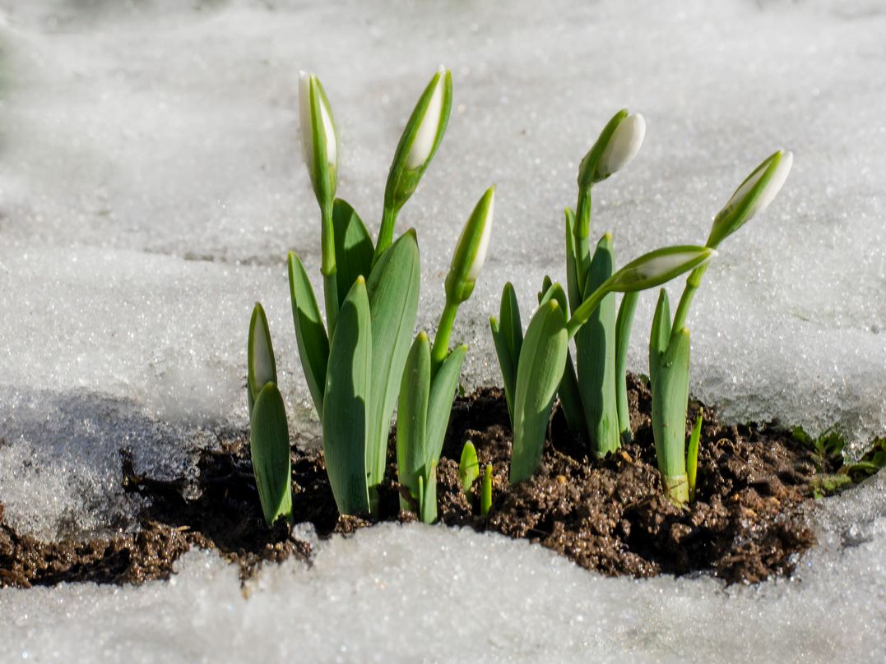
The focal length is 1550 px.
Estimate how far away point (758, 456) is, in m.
0.364
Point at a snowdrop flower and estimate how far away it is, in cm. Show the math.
Pixel: (419, 139)
Edge pixels: (391, 209), (447, 70)
Span in the image = √((447 − 391)² + (209 − 70)²) = 150 px
Real span ≈ 2.9 cm
Depth = focal length × real span ÷ span in the image = 1550 × 2.9 ÷ 150 = 30.0 cm
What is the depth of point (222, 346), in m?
0.404
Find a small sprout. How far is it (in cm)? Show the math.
Pixel: (266, 424)
Edge pixels: (255, 306), (272, 525)
Span in the image = √((272 − 255)² + (525 − 306)²) = 220 px
Real span ≈ 4.5 cm
Depth = focal length × real span ÷ span in the image = 1550 × 4.5 ÷ 220 = 31.7 cm
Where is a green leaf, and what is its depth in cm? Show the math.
Pixel: (389, 339)
Edge pixels: (373, 486), (405, 232)
Span in the image = √((405 − 373)² + (486 − 232)²) = 256 px
Real span ≈ 5.2 cm
Depth = focal length × real span ÷ span in the image = 1550 × 5.2 ÷ 256 = 31.5 cm
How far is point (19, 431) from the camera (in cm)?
37.1
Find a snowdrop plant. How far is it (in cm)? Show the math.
Pixel: (374, 313)
Edge pixels: (370, 510), (441, 68)
Span in the image = √((441 − 370)² + (510 − 68)²) = 448 px
Real span ≈ 9.1 cm
Depth = focal length × real span ÷ span in the image = 1550 × 9.1 ÷ 448 = 31.5 cm
